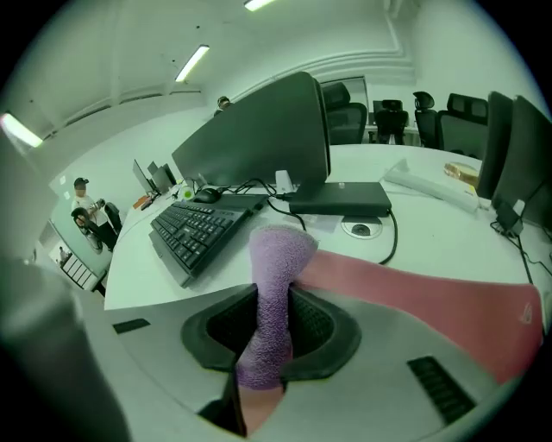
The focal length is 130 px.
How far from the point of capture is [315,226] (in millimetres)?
214

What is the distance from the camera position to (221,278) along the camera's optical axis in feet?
0.58

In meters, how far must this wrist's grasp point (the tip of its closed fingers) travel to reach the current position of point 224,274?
0.11

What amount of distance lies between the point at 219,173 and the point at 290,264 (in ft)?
1.57

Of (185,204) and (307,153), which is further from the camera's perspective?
(185,204)

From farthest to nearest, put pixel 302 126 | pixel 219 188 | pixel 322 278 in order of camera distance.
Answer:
pixel 219 188, pixel 302 126, pixel 322 278

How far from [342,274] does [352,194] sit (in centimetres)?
15.1

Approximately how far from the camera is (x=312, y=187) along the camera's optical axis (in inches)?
10.72

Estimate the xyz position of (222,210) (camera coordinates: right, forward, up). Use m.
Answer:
(-0.104, 0.251, 0.017)

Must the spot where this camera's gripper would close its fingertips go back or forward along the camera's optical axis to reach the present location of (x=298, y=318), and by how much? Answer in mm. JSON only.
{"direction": "back", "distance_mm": 27}

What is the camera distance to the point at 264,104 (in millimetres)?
227

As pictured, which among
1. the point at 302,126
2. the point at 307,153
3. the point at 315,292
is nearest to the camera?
the point at 315,292

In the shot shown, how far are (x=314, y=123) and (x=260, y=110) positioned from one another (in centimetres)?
12.3

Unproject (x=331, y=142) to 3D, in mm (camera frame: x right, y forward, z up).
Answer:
(381, 769, 512)

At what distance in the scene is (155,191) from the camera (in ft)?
3.96

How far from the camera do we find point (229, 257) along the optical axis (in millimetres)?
207

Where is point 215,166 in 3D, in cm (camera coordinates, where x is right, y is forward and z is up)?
(-22.6, 44.8, 19.8)

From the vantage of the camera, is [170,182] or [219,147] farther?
[170,182]

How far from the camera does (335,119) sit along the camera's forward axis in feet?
2.21

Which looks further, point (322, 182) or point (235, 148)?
point (235, 148)

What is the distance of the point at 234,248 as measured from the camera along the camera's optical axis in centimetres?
22.3

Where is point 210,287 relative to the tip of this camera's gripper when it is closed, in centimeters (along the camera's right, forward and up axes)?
(-8.9, 6.1, -4.7)

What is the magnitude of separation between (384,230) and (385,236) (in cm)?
1.0

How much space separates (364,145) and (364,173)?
47.6 cm

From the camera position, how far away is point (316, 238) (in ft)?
0.63

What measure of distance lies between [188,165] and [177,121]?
13.084 ft

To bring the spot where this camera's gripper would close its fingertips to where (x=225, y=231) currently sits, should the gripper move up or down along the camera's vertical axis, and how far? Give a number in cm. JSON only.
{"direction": "up", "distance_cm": 3.3}
